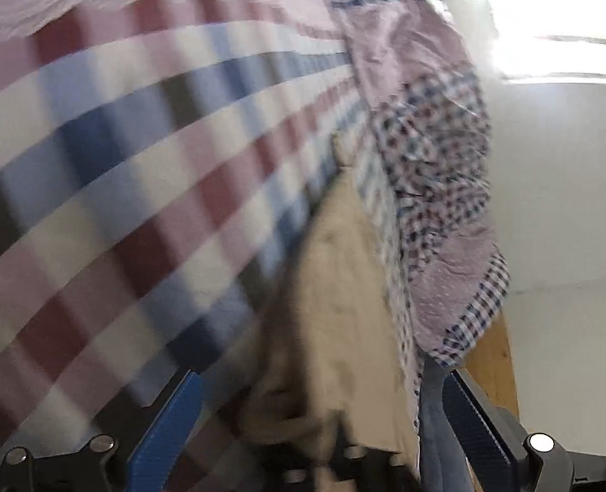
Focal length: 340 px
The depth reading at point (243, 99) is 0.178 metres.
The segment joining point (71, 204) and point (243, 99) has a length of 0.113 metres.
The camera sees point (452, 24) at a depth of 0.765 metres.
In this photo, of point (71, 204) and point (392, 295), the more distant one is point (392, 295).
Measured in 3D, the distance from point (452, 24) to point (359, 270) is 0.899 metres.
